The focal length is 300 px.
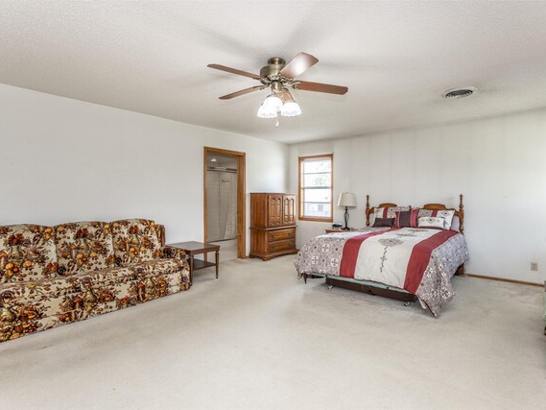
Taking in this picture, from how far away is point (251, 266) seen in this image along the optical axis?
18.1ft

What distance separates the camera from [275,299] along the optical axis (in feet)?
12.4

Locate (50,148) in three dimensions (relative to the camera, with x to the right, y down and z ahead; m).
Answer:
(-2.68, -0.68, 3.75)

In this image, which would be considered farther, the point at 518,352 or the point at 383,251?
the point at 383,251

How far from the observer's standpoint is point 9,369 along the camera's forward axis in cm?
231

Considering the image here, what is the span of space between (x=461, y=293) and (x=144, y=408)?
3864 millimetres

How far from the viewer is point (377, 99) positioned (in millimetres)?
3803

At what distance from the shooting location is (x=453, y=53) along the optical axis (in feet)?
8.39

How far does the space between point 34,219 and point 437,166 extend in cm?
586

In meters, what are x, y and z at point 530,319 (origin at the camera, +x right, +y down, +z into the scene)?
(2.65, 1.18, 3.06)

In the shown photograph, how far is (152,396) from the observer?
1.97 metres

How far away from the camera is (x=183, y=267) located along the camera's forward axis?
4164 mm

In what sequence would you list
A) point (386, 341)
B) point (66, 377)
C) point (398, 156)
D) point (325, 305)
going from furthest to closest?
point (398, 156), point (325, 305), point (386, 341), point (66, 377)

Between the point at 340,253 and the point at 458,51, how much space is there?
245 cm

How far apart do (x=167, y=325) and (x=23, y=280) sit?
1610mm

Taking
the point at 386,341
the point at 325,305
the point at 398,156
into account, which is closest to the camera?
the point at 386,341

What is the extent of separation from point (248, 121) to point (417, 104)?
251cm

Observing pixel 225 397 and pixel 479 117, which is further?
pixel 479 117

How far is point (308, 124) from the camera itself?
514cm

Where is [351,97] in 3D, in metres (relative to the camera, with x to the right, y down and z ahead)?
(0.97, -1.32, 3.73)

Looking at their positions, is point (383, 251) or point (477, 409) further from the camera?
point (383, 251)

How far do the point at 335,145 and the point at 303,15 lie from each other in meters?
4.52

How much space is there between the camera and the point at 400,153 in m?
5.55
